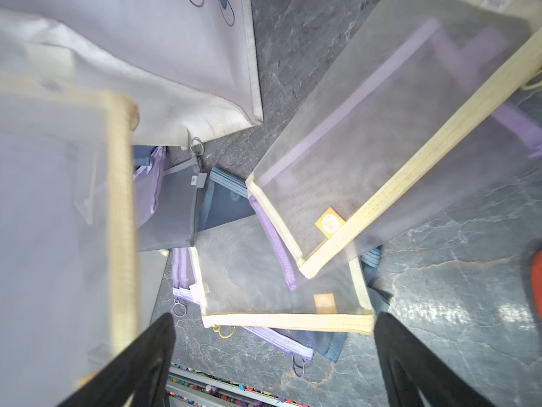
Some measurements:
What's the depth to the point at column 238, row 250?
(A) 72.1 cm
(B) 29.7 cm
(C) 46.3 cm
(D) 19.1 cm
B
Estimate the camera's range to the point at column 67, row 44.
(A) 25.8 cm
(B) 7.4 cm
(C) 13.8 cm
C
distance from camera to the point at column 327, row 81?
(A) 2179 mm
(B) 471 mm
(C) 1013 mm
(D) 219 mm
D
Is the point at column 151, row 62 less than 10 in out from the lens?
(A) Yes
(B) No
A
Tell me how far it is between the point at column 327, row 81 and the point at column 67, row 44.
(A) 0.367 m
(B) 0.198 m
B
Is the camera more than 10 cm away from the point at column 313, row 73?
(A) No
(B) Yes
B
